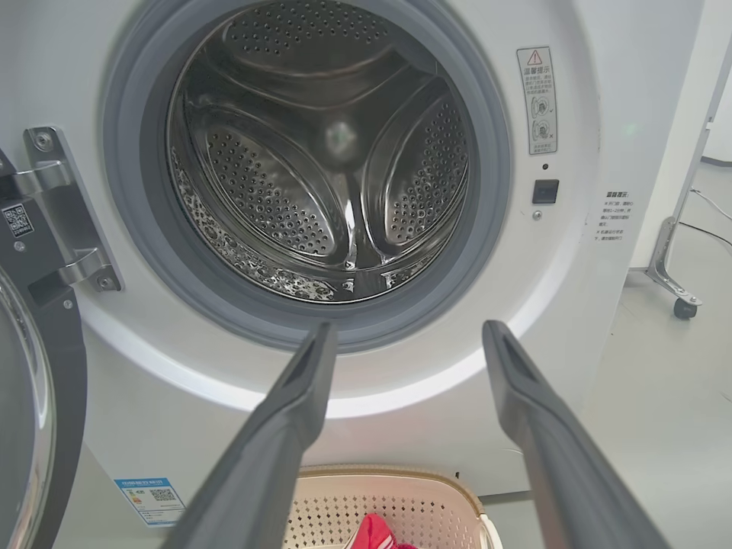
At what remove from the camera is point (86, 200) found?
30.1 cm

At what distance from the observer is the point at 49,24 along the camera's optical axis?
250mm

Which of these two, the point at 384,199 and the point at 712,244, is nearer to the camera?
the point at 384,199

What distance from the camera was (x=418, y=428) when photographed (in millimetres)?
399

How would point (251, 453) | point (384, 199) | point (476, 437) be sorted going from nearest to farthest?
point (251, 453) → point (476, 437) → point (384, 199)

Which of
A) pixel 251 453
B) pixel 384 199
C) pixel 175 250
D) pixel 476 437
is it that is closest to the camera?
pixel 251 453

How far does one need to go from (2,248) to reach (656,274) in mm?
1276

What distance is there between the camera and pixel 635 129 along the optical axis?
0.871 feet

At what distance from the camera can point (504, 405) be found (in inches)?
3.10

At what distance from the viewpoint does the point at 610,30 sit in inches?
9.35

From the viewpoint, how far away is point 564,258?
12.50 inches

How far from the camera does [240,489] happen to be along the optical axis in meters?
0.062

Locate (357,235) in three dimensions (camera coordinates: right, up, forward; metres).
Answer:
(-0.015, 0.066, 0.679)

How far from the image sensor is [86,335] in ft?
1.109

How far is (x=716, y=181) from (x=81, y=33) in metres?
3.090

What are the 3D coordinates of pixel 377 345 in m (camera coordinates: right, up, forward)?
(0.011, -0.074, 0.371)

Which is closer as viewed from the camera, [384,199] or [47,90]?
[47,90]

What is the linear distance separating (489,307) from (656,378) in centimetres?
61.9

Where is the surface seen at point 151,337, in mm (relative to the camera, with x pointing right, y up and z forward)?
(-200, -60, 360)

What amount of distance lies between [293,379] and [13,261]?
0.879 feet

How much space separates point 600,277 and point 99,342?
45.3 centimetres

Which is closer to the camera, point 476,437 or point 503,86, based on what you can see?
point 503,86

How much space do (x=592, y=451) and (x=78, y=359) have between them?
347 mm
